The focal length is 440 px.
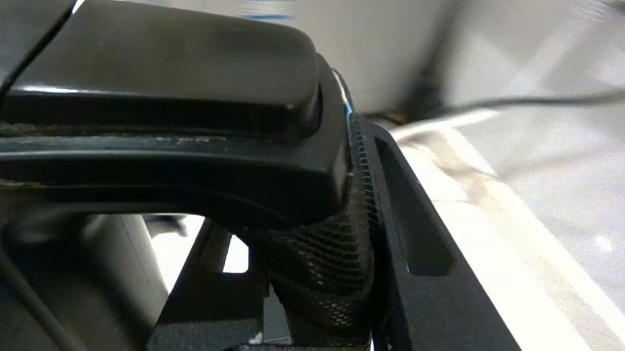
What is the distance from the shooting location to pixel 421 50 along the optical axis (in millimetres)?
555

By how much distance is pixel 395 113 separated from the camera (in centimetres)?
65.1

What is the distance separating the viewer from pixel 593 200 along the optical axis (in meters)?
0.46

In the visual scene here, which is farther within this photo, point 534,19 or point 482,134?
point 482,134

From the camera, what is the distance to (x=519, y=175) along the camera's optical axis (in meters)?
0.54

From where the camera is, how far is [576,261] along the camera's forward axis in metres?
0.49

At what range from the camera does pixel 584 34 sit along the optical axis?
0.43 meters

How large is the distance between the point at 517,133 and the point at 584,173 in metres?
0.09

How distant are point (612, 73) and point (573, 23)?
0.06m

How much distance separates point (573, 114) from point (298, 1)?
0.30 metres

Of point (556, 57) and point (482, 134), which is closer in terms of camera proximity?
point (556, 57)

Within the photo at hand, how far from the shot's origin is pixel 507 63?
0.52 m

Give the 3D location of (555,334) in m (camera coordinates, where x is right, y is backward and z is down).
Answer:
(0.251, -0.482, 0.165)

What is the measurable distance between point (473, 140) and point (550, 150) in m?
0.11

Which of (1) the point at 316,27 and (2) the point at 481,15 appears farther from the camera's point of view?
(2) the point at 481,15

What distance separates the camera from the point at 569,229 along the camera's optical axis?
0.49 metres

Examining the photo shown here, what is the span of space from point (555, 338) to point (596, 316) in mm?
45

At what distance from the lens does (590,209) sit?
46.7cm

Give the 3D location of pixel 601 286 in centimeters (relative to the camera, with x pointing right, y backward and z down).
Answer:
(29.3, -47.4, 11.2)

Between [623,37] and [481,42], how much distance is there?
16.0 cm

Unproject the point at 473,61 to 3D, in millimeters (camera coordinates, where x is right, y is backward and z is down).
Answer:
(200, -559, -144)
